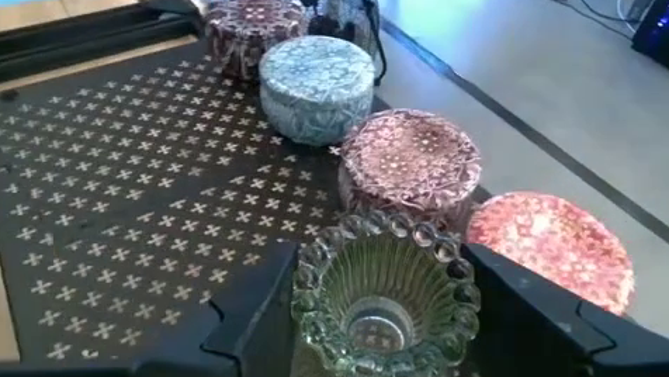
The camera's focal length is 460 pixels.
1. quick q: the spot at (101, 132) under 20 cm from the cam?
No
2. Tell me the distance from the camera to the spot at (69, 286). (in centimetres) Number only.
19.0
3. What's the as-the-crow-flies distance from the spot at (101, 132) to the spot at (69, 286), in centimetres? Number only.
9.7
4. How far is the spot at (626, 158) from the spot at (465, 49), in centimetres? Number only.
87.7
5. How far back from the lens is the spot at (436, 241), in centimetres? Number only.
10.0
6. I'd like to know the distance between the spot at (139, 71) and the spot at (651, 210). (in centimetres) Number only.
173.7
7. From where the camera stands, is the spot at (465, 49) or the spot at (651, 210) closer?
spot at (651, 210)
8. Estimate the distance from the camera to the spot at (139, 71). (in centimetres) Number only.
29.4
